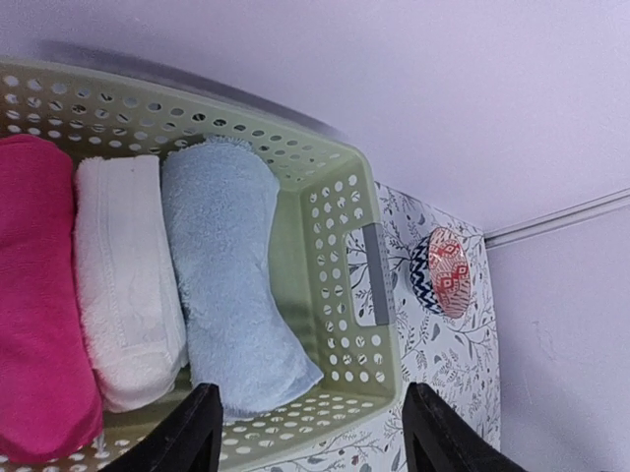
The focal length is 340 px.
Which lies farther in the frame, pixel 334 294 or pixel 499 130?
pixel 499 130

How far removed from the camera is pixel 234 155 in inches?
8.34

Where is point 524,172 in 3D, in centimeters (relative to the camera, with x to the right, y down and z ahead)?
(30.3, -8.4, 40.9)

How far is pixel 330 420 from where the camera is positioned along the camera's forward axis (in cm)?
19.8

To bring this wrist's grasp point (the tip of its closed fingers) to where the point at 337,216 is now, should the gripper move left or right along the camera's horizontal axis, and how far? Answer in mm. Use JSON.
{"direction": "right", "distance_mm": 21}

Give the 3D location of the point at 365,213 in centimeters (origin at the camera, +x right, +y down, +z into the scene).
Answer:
(4.3, -1.4, 26.7)

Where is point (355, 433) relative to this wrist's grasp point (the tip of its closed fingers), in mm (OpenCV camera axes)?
(44, 154, 205)

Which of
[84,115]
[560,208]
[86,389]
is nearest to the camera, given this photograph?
[86,389]

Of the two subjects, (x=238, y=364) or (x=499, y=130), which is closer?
(x=238, y=364)

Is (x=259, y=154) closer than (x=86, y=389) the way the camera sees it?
No

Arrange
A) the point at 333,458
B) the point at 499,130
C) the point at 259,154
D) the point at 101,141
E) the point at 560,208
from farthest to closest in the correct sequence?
1. the point at 560,208
2. the point at 499,130
3. the point at 333,458
4. the point at 259,154
5. the point at 101,141

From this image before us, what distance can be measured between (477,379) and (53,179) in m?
0.632

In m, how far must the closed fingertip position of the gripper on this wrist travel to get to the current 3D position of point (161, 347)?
0.108

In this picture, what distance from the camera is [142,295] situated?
160 mm

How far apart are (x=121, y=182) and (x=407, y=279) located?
0.358 m

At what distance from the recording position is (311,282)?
0.302 metres

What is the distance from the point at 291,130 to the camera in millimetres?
228

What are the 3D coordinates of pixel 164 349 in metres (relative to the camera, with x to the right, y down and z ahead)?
(-0.080, 0.064, 0.163)

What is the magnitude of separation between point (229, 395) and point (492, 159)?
0.390m

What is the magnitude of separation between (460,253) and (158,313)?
0.393m

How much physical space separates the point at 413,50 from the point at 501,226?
0.575m

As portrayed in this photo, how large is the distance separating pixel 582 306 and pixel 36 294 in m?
0.805

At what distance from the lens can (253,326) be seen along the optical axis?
0.187m

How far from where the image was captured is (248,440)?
0.166m

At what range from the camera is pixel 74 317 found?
0.134 metres

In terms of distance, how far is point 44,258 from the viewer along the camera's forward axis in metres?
0.125

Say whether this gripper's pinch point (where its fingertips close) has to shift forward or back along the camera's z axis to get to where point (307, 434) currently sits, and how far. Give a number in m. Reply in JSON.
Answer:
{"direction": "forward", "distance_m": 0.083}
